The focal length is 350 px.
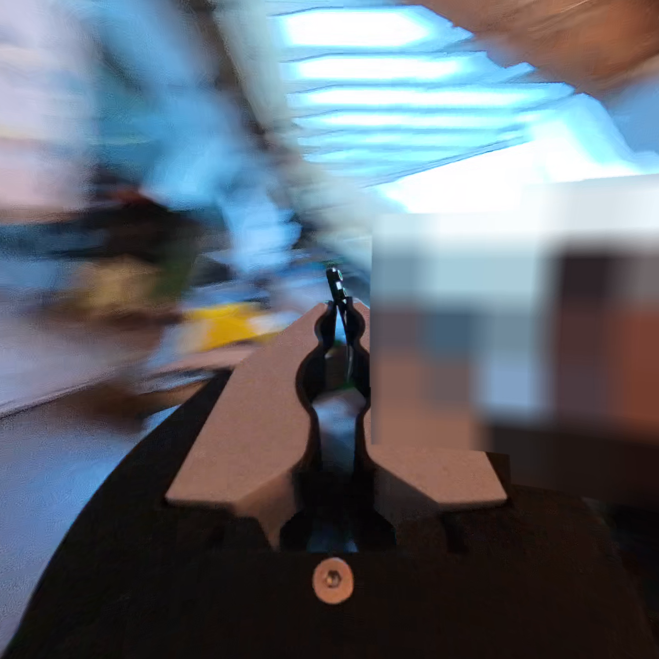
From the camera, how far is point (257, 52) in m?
4.63

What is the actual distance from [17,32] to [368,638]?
70.5 centimetres

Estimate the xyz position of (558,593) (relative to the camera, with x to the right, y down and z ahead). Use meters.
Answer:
(0.034, 0.039, 0.050)

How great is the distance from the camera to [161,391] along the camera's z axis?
42.7 cm

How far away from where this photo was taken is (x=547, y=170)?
3844 millimetres

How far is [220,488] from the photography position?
0.220ft

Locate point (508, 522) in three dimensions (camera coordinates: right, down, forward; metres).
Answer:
(0.031, 0.033, 0.059)

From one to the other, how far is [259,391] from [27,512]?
289mm

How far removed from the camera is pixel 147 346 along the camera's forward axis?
2.165ft

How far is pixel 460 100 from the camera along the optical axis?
403.3 cm

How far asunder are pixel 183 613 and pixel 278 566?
0.01 meters

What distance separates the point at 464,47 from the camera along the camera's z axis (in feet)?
10.16

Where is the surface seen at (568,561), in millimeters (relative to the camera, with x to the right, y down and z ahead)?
(38, 37, 53)

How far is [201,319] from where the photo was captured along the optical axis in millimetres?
736

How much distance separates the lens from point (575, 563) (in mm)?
53
